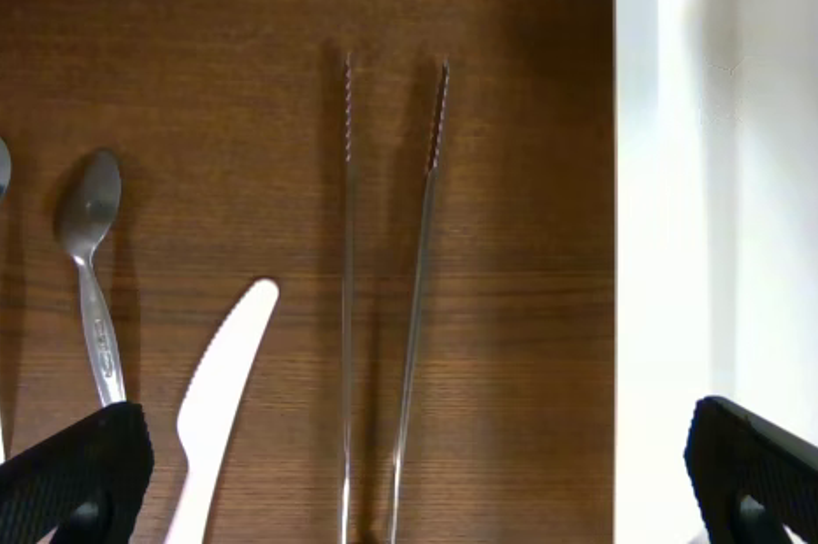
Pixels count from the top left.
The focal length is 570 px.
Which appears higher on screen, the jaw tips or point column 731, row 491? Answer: the jaw tips
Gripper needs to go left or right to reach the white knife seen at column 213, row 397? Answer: left
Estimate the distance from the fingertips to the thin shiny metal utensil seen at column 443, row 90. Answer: 18.0cm
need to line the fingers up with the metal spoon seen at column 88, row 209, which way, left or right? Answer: left
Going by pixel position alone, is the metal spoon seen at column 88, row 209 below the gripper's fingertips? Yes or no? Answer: no
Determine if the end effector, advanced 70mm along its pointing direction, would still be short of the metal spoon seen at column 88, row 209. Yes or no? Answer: yes
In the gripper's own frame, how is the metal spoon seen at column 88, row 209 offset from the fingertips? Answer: 13.7cm to the left, then 2.3cm down, then 14.2cm forward
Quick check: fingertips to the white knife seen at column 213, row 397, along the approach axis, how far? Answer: 11.1cm
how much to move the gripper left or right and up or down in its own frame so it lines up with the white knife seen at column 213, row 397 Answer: 8.7cm to the left, then 9.5cm down
